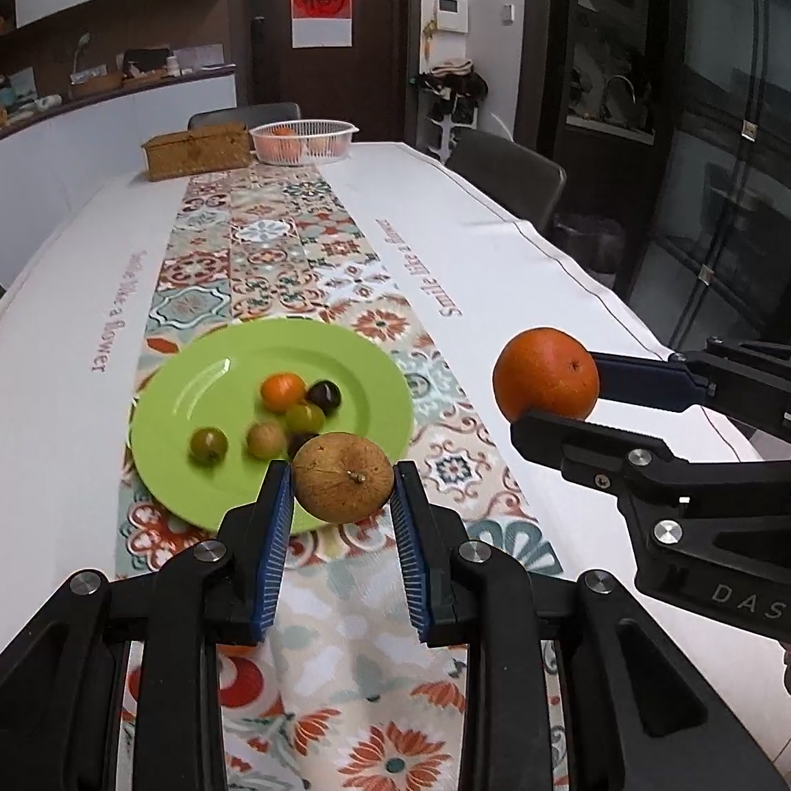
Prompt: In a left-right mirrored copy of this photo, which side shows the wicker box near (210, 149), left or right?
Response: right

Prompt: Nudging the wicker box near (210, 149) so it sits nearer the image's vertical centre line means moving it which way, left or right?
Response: right

